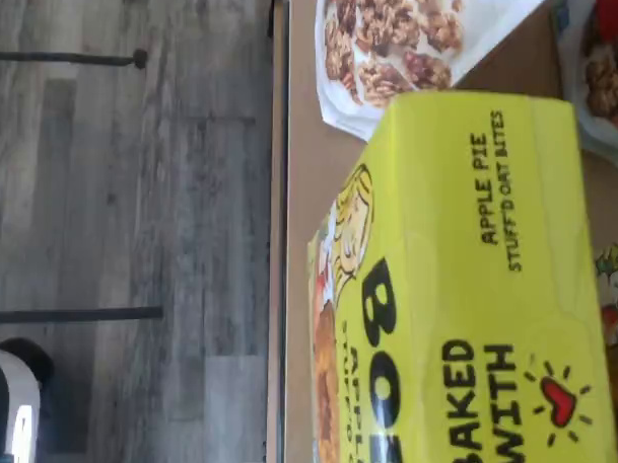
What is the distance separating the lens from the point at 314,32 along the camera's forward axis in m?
0.332

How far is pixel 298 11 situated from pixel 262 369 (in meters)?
0.747

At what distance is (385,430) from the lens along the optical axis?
14.8 centimetres

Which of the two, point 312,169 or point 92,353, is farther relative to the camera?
point 92,353

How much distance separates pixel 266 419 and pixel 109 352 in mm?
274

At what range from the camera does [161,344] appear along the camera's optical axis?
0.992m

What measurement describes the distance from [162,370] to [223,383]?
3.91 inches

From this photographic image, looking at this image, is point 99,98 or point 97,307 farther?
point 99,98

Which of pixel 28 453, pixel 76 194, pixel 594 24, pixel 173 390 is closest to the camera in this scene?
pixel 594 24

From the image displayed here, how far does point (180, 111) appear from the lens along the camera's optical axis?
1113mm

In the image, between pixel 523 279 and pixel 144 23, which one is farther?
pixel 144 23

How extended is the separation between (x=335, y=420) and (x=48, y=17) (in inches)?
45.60

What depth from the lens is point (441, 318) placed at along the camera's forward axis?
0.137 m

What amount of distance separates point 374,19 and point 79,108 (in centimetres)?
96.8

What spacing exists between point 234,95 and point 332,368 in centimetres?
97.9

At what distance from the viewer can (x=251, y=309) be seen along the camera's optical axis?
3.353 feet

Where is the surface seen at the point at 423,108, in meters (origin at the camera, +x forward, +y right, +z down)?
(0.151, 0.028, -0.030)

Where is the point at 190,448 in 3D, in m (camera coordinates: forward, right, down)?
(0.950, -0.184, 0.337)

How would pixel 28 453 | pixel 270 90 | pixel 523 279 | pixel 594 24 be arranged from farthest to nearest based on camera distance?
pixel 270 90, pixel 28 453, pixel 594 24, pixel 523 279

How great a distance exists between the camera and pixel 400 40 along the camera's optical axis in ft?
0.773

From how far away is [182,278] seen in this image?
1.026 metres

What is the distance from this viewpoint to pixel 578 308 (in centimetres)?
13.9

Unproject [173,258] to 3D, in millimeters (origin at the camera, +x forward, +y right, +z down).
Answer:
(1034, -230, 46)
